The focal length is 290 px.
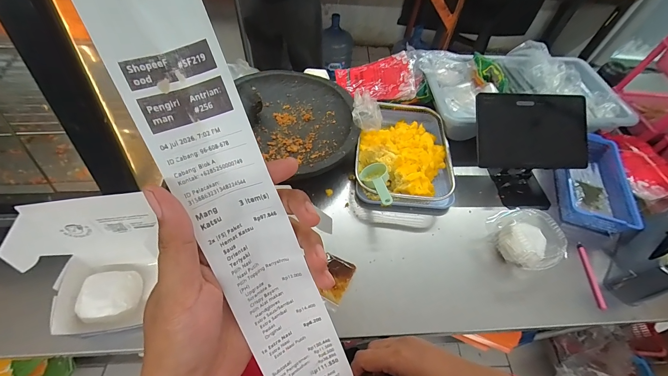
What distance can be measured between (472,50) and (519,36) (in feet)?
1.291

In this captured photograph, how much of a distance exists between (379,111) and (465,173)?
0.255m

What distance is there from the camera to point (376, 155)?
660 millimetres

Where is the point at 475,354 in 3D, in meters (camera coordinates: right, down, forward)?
(0.571, 0.669, 1.155)

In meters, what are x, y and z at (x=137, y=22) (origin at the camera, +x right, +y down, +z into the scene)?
(-0.100, -0.084, 0.145)

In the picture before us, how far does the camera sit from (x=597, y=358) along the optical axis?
94.7cm

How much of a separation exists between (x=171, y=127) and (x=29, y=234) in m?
0.430

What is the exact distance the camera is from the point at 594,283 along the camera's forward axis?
1.796ft

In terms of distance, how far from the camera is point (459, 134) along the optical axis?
729 millimetres

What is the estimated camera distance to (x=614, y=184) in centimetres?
65.0

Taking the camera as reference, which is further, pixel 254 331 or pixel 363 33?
pixel 363 33

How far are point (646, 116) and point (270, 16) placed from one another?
4.327 feet

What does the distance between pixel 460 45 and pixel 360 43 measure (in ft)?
2.338

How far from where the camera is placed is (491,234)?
57.6cm

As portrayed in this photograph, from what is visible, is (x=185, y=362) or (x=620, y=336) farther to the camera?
(x=620, y=336)

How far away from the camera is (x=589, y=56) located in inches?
71.92

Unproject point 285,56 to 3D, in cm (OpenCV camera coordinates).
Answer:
(-23.4, -63.6, 138.3)

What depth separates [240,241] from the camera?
0.589 ft

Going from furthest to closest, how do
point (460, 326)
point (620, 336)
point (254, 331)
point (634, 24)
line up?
point (634, 24)
point (620, 336)
point (460, 326)
point (254, 331)

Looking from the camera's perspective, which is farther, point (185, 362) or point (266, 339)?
point (266, 339)

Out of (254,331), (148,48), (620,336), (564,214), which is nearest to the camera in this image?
(148,48)

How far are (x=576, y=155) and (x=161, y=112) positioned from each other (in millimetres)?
783

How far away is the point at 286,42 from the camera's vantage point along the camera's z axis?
1345 mm
